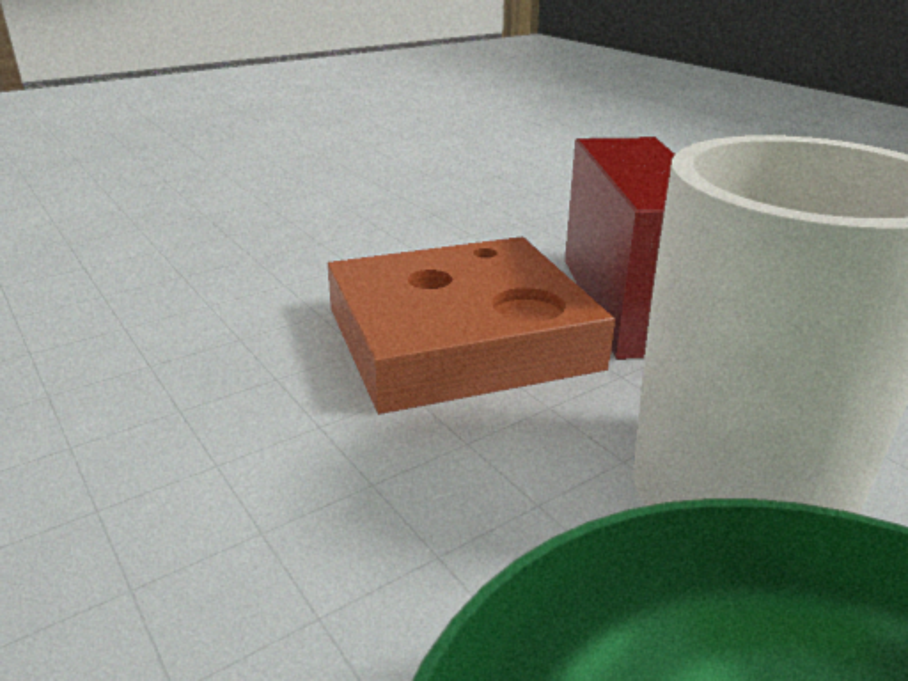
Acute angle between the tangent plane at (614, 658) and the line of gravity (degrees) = 45
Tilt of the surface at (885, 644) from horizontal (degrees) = 57
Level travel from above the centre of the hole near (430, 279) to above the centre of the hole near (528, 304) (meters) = 0.04
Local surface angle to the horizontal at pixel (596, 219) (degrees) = 90
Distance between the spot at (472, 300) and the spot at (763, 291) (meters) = 0.12
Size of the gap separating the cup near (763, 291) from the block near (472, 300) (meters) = 0.03
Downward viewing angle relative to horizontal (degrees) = 30
